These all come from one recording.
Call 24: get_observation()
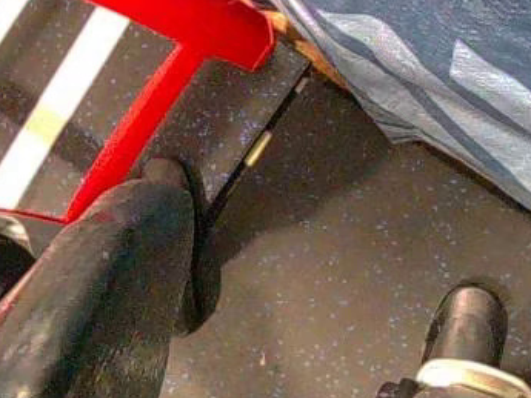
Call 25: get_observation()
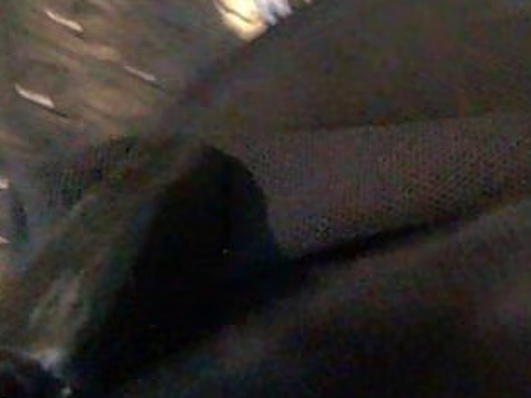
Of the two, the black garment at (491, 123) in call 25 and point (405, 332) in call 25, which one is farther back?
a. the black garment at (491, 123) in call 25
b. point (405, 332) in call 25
a
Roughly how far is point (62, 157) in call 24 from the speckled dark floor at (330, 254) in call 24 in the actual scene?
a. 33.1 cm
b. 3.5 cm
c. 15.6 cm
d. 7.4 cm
a
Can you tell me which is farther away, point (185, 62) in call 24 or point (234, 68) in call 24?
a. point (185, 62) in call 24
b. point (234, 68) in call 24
b
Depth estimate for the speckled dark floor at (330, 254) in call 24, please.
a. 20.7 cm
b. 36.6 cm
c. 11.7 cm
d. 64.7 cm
d
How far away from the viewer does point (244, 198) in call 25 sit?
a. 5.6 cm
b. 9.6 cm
b
